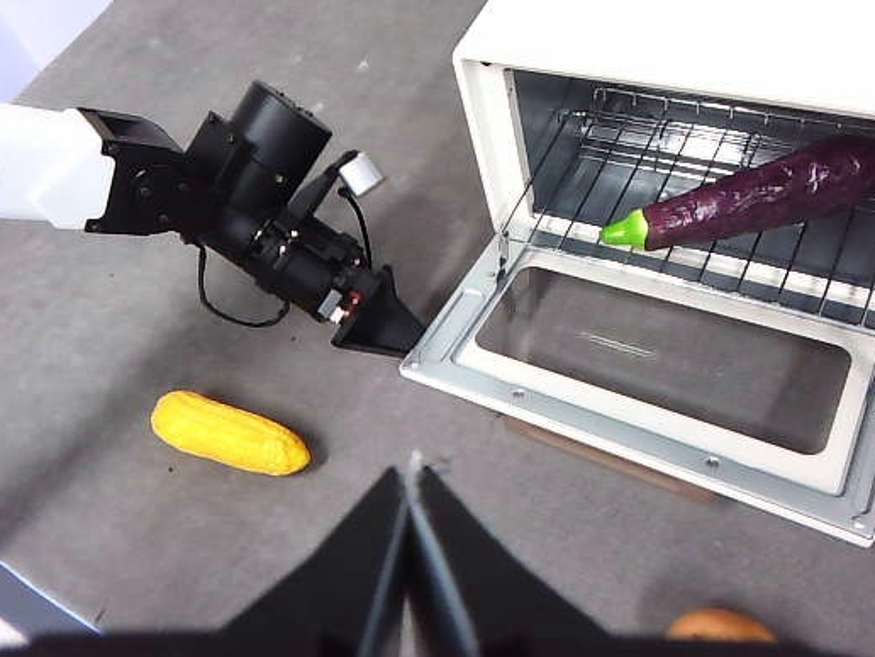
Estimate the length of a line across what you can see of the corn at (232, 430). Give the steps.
Real size ≈ 4.0 cm
Edges: (222, 462), (240, 409)
Size in pixels = sqrt((240 - 222)^2 + (462 - 409)^2) = 56 px
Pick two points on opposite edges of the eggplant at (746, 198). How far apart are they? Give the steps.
Real size ≈ 3.7 cm
Edges: (738, 173), (757, 231)
Size in pixels = sqrt((757 - 738)^2 + (231 - 173)^2) = 61 px
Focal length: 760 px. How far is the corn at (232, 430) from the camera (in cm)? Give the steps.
Depth = focal length * real size / size in pixels = 760 * 4.0 / 56 = 54.3 cm
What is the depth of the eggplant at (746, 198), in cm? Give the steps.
Depth = focal length * real size / size in pixels = 760 * 3.7 / 61 = 46.1 cm
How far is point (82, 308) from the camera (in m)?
0.71
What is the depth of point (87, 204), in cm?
43.1
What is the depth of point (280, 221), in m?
0.50
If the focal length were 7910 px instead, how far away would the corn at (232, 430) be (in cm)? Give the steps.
Depth = focal length * real size / size in pixels = 7910 * 4.0 / 56 = 565.0 cm
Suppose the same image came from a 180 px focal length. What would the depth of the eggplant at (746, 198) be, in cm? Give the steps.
Depth = focal length * real size / size in pixels = 180 * 3.7 / 61 = 10.9 cm
